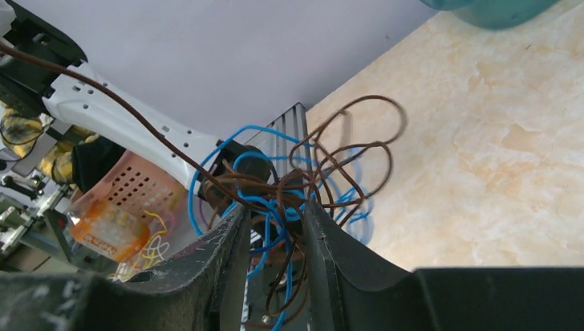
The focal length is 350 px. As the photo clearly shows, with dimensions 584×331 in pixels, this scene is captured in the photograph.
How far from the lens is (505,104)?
37.1 cm

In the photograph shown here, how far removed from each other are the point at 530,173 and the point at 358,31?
1.392ft

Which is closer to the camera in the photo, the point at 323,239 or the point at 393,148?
the point at 323,239

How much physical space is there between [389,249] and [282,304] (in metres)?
0.14

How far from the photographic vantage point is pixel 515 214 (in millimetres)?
297

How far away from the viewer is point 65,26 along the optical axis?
613 mm

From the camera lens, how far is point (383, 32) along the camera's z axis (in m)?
0.64

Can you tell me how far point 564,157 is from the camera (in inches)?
11.65

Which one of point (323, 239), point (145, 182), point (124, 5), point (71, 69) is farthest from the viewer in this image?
point (145, 182)

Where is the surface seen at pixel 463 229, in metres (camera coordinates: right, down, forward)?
(0.158, 0.059, 0.321)

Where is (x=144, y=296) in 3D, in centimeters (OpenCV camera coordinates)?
(-1.8, 1.6, 4.2)

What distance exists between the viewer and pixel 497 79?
0.40 meters

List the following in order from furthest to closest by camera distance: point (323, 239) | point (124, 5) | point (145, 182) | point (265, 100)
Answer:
point (145, 182) → point (265, 100) → point (124, 5) → point (323, 239)

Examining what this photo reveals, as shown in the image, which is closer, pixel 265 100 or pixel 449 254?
pixel 449 254

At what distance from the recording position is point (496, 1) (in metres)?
0.40

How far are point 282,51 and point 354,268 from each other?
2.062 feet

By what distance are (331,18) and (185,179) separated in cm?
40.8

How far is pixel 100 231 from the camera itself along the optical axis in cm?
73.8

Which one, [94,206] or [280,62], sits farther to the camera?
[94,206]

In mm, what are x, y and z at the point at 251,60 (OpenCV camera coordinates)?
(-79, -203, 667)

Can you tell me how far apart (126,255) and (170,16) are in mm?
523

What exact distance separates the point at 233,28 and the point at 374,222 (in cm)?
43.8

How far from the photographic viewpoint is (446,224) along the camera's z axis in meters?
0.34
